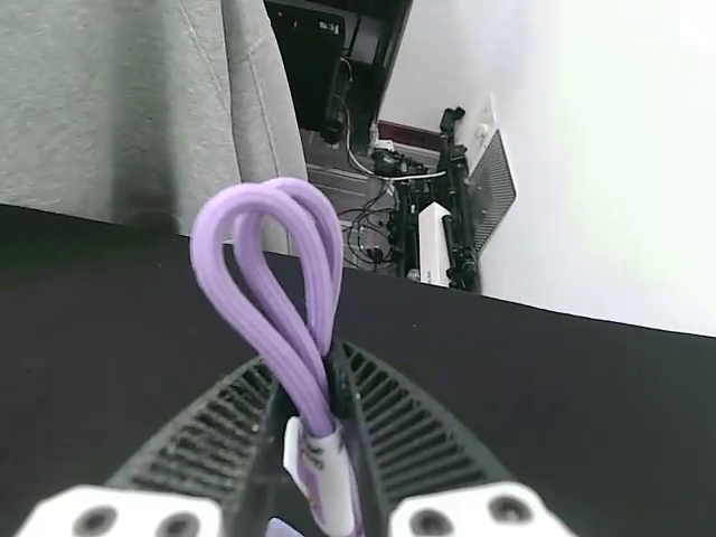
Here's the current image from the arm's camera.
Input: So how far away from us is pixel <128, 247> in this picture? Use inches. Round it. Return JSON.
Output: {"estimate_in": 18}
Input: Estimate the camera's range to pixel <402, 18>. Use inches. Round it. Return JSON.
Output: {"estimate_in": 66}
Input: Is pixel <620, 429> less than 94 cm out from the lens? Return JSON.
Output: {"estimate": true}
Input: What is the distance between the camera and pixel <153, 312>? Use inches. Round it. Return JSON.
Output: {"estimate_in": 17}
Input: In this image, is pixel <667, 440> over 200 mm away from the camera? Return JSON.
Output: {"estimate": true}
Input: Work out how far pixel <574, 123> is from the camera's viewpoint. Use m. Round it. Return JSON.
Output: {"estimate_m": 1.00}
